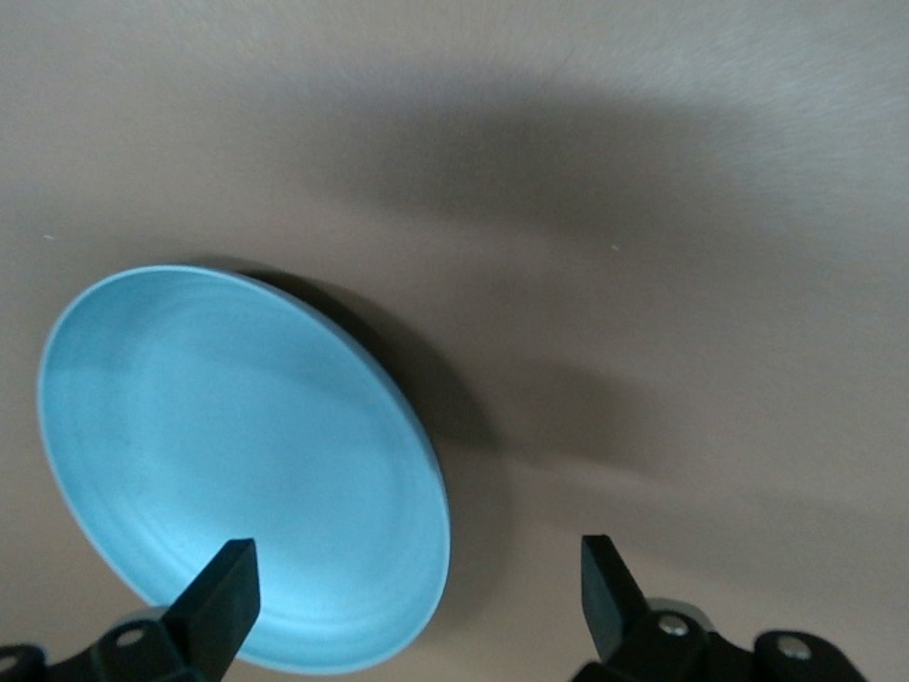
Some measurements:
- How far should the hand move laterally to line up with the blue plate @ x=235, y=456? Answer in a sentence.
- Relative to the jaws, the side-to-side position of the blue plate @ x=235, y=456 is 0.094 metres to the left.
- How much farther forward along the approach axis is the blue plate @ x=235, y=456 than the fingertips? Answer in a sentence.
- Along the gripper's pointing direction, the blue plate @ x=235, y=456 lies ahead of the fingertips by 0.097 metres.
